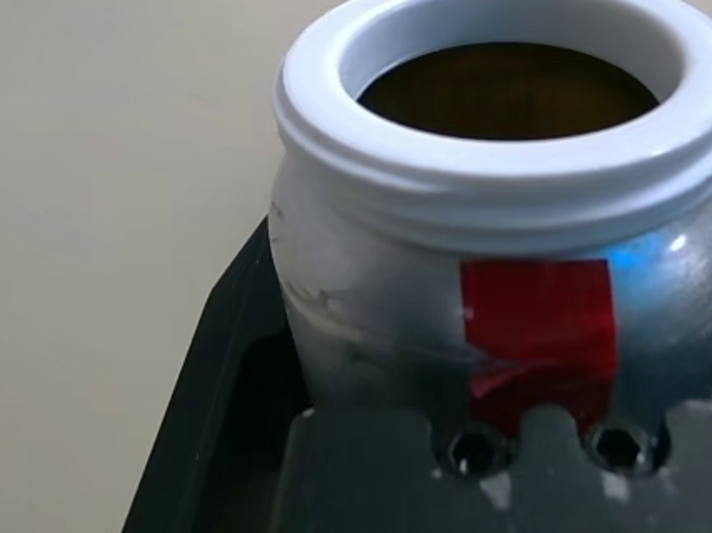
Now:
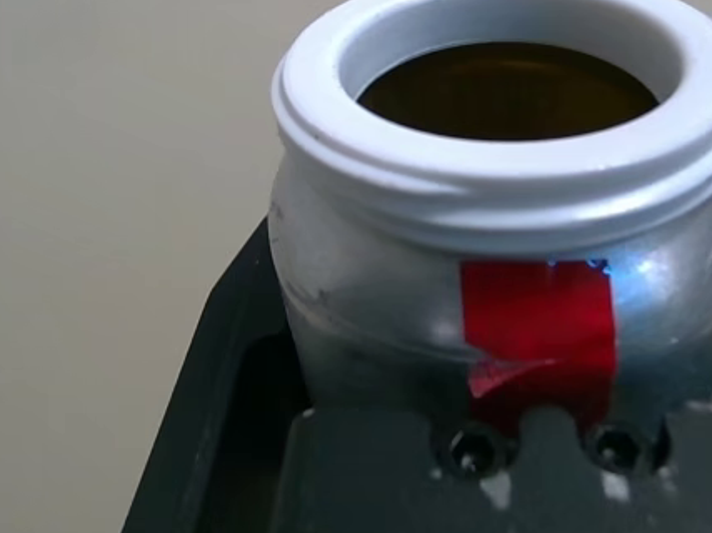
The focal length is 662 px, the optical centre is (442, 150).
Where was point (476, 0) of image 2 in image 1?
moved
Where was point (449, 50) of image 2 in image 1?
moved
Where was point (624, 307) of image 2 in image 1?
moved
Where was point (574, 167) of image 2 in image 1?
moved
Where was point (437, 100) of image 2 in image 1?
moved
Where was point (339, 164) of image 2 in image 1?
moved
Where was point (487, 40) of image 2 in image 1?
moved
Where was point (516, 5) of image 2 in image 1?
moved
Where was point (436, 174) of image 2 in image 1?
moved
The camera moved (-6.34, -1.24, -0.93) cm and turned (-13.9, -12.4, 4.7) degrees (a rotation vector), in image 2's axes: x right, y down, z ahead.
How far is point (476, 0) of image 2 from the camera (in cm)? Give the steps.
Same point in image 1: it moved, so can't triangulate
Estimated depth ≈ 9.8 cm
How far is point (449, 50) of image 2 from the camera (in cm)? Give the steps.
Same point in image 1: it moved, so can't triangulate
Estimated depth ≈ 10.1 cm
